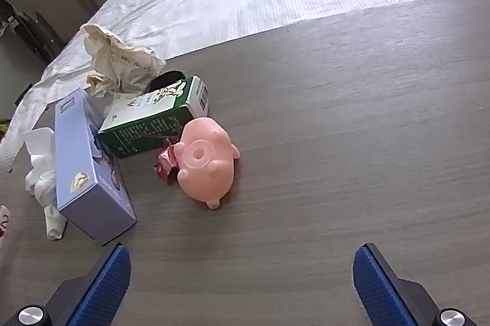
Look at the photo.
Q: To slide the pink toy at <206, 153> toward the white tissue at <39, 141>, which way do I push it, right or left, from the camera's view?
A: Left.
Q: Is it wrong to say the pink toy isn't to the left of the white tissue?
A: No.
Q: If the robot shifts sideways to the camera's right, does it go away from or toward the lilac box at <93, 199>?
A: Away from.
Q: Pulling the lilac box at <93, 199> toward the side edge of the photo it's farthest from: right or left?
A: Right.
